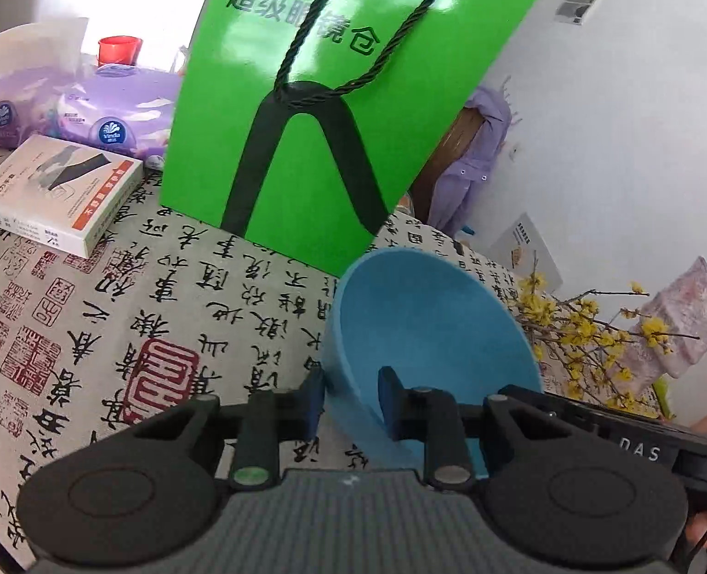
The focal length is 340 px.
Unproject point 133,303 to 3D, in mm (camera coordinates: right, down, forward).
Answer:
(-136, 10, 181)

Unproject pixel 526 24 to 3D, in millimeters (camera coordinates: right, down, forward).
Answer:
(1213, -1850, 1652)

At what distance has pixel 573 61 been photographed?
1188mm

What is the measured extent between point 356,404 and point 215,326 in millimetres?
112

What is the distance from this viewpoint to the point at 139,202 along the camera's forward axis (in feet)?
0.757

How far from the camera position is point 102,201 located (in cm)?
18.8

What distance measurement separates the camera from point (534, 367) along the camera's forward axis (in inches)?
7.87

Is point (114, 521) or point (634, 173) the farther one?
point (634, 173)

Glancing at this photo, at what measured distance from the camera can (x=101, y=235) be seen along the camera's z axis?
0.195 metres

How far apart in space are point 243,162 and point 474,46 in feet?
0.549

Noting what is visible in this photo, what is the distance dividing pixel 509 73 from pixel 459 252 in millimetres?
2109

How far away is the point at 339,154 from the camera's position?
21.1 cm

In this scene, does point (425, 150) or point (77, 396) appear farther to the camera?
point (425, 150)

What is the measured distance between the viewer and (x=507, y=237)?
1363mm

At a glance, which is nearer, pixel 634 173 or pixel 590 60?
pixel 634 173

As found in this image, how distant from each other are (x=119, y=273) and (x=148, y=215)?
0.205 ft

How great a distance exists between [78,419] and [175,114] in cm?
20.0

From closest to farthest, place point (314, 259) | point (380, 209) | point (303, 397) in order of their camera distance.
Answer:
point (303, 397) → point (380, 209) → point (314, 259)

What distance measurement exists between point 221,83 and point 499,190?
1.622 m

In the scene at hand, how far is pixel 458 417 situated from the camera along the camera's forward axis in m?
0.084

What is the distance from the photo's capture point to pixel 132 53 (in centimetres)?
161.4

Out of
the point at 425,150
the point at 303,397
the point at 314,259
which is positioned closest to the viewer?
the point at 303,397

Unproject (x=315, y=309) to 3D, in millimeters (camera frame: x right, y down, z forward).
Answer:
(-27, 17, 247)
